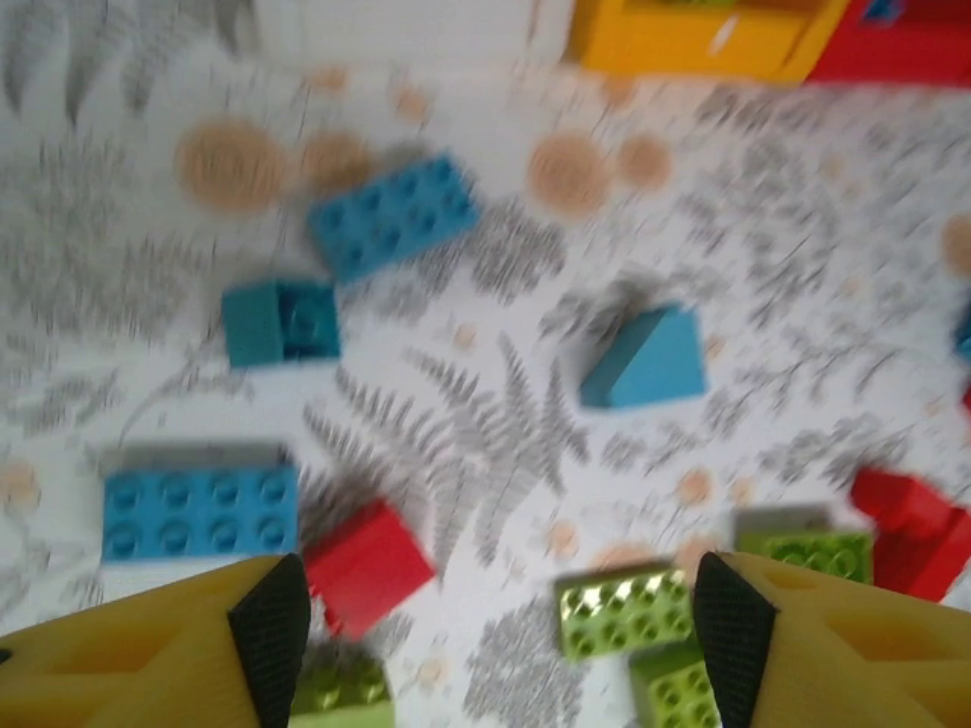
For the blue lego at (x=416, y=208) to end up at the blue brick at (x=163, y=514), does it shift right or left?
left

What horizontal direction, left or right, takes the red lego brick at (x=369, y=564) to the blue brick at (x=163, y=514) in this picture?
left

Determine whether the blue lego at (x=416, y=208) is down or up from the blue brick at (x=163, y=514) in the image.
up

